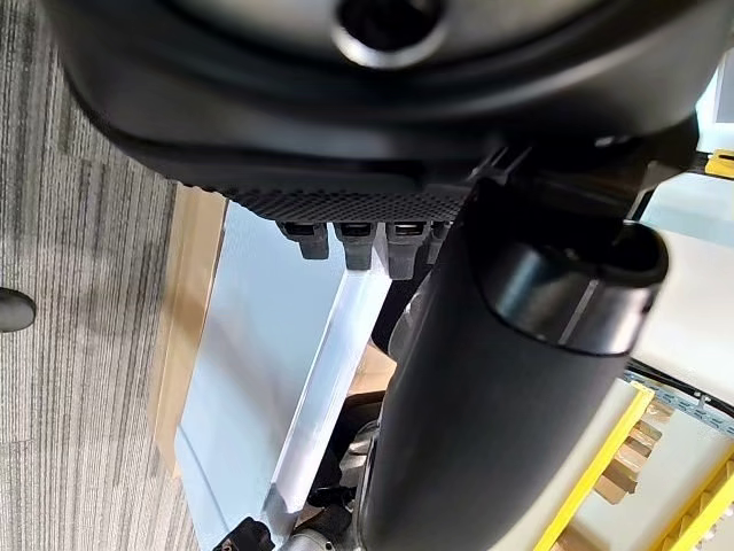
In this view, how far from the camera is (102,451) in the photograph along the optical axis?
2.352ft

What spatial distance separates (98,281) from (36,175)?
0.596ft

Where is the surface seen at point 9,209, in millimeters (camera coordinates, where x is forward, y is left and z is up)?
(483, 529, 113)

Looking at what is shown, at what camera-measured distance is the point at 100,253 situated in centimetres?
57.2

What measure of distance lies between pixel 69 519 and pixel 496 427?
106.9 centimetres

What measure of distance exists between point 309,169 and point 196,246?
0.566 metres

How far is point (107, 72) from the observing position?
0.149 feet

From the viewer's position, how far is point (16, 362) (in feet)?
1.846

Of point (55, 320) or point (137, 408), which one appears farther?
point (137, 408)

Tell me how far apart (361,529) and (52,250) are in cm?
68.2

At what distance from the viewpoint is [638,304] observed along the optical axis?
0.053m

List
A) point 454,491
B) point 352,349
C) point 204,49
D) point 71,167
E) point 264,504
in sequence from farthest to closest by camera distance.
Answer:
point 71,167 → point 264,504 → point 352,349 → point 454,491 → point 204,49

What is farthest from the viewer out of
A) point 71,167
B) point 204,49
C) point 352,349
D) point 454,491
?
point 71,167

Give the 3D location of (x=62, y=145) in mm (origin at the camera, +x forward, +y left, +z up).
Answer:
(490, 457, 205)

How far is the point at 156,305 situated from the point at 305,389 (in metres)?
0.544

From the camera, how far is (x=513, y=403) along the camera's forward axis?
0.061 m

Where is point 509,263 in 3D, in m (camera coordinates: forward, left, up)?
(0.053, -0.019, 0.004)

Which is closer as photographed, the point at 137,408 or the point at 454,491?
the point at 454,491

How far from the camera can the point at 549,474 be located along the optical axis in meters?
0.070

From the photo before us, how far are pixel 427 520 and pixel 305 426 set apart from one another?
0.692 feet

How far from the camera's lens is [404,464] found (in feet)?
0.254

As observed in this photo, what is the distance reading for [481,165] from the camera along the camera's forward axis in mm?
57

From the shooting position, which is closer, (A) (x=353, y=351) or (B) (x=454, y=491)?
(B) (x=454, y=491)
